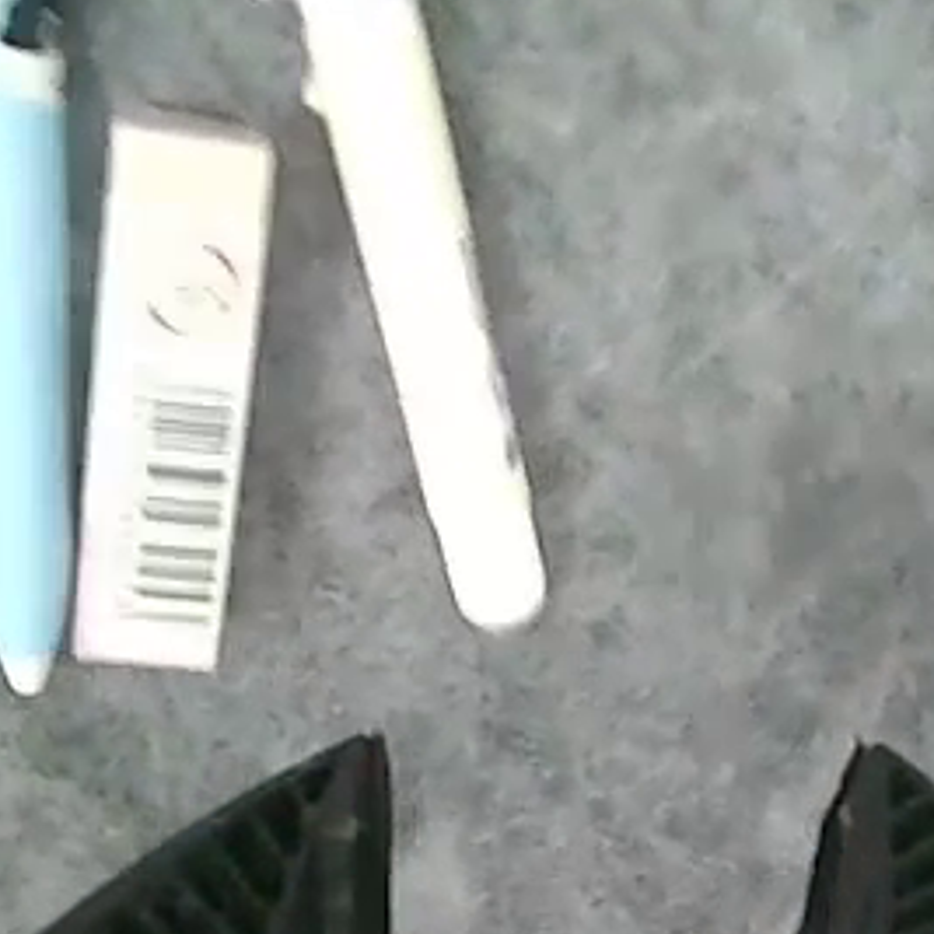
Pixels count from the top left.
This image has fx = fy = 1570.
From the image, the width of the small barcoded block is estimated at 0.016 metres.
The real-world length of the small barcoded block comes to approximately 0.060 metres.
From the viewpoint of this photo, the blue pen at (8, 222) is 0.166 metres away.
Measured from the camera, the white pen at (386, 194) is 0.168 metres away.
